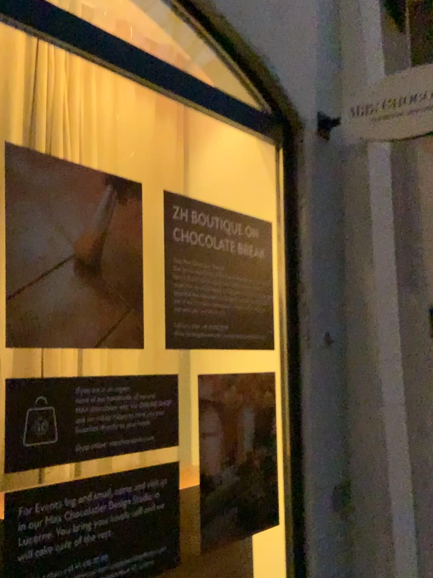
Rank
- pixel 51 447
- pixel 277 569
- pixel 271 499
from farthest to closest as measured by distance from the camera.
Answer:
pixel 277 569
pixel 271 499
pixel 51 447

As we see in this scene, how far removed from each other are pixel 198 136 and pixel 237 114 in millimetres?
756

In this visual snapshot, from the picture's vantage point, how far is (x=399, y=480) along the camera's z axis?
9.51 feet

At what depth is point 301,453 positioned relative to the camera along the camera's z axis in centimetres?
264

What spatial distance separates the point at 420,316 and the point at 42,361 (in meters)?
1.98

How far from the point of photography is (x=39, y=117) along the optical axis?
2543 mm

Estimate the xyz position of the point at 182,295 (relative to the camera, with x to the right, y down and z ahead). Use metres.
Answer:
(-0.11, 0.02, 2.18)

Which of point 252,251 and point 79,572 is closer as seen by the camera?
point 79,572

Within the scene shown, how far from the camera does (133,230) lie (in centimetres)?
202

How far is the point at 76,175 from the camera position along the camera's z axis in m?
1.85

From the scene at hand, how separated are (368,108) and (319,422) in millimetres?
1324

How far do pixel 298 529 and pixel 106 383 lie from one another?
3.94 feet

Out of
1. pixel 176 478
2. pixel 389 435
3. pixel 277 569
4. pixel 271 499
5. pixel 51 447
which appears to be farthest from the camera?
pixel 389 435

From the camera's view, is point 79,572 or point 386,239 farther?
point 386,239

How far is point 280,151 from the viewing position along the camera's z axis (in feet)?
9.02

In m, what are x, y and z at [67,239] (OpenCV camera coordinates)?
(-0.41, -0.14, 1.81)

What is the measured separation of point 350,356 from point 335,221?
60 centimetres

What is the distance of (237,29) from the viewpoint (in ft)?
8.02

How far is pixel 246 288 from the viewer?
248 cm

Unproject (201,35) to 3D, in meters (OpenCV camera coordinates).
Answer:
(-0.06, -0.92, 2.40)

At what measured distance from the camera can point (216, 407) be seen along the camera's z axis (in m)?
2.26

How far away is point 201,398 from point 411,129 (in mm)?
1365
